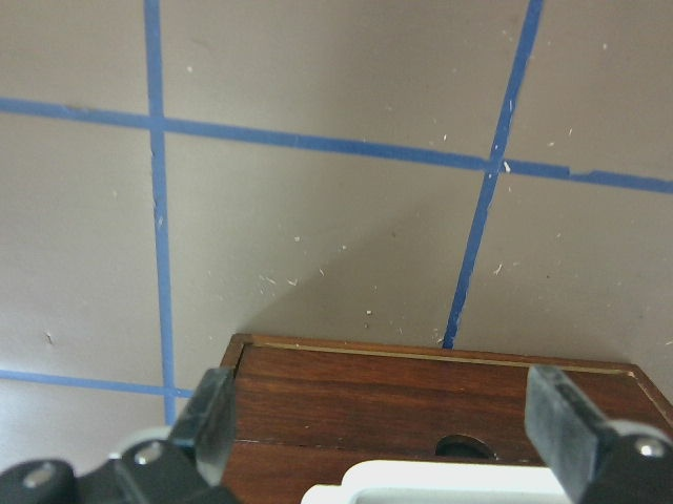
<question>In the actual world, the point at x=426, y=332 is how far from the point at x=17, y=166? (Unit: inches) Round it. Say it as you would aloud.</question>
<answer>Thirteen inches.</answer>
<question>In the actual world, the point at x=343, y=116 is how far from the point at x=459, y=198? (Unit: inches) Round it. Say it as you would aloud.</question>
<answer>Four inches.</answer>
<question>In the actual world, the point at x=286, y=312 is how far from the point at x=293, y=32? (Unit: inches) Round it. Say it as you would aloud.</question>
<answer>Eight inches.</answer>
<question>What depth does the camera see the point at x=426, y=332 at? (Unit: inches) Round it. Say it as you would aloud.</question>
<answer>Sixteen inches.</answer>
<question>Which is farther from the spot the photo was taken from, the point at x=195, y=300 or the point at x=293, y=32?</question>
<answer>The point at x=195, y=300.</answer>
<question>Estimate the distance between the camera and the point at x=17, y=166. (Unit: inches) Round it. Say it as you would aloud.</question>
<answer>Fourteen inches.</answer>
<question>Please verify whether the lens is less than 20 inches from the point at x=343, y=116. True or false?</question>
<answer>True.</answer>
